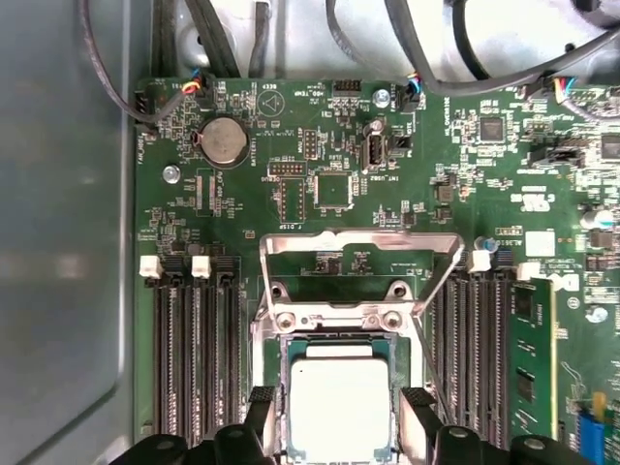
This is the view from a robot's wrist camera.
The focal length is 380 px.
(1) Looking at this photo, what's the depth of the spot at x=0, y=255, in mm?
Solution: Estimated at 96 mm.
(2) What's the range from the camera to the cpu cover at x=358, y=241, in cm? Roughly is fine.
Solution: It's roughly 17 cm from the lens.
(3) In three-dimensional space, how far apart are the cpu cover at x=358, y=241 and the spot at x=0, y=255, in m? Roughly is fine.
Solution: It comes to 0.13 m.
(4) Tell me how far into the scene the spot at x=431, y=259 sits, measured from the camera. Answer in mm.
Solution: Depth: 174 mm.
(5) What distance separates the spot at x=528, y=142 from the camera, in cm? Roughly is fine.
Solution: Close to 18 cm.
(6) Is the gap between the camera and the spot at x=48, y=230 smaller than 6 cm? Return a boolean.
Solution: false
